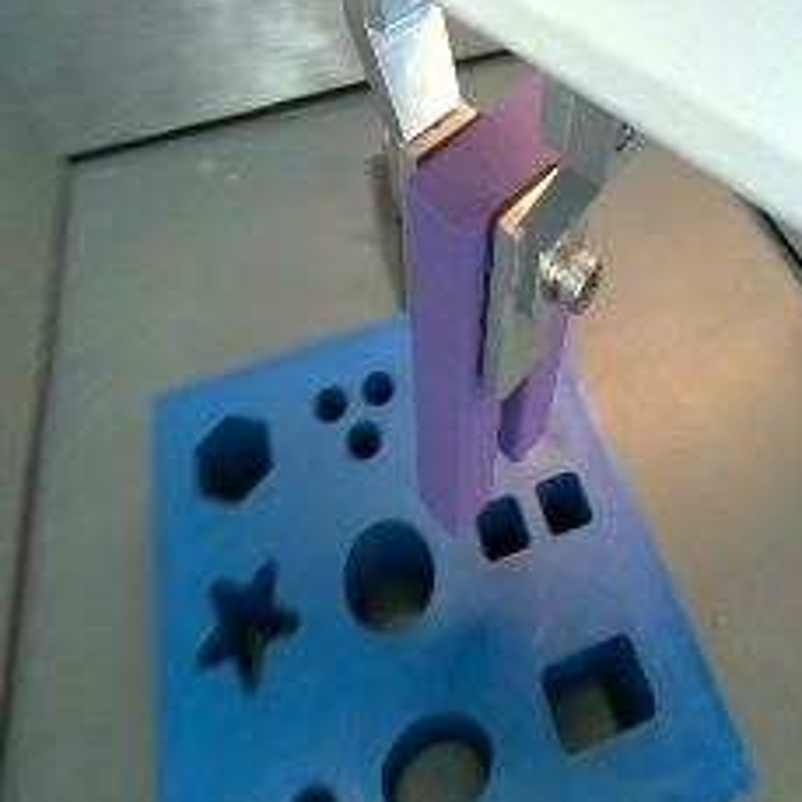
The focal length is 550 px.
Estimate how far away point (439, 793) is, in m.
0.25
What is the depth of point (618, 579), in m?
0.25
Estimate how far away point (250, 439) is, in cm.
30.3
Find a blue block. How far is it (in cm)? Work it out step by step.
Location: (288, 502)
Edge pixels: (160, 600), (675, 595)
Span in pixels = sqrt((675 - 160)^2 + (600 - 595)^2) = 515 px
True span ≈ 23.4 cm
Depth = focal length * true span / span in pixels = 550 * 23.4 / 515 = 25.0 cm
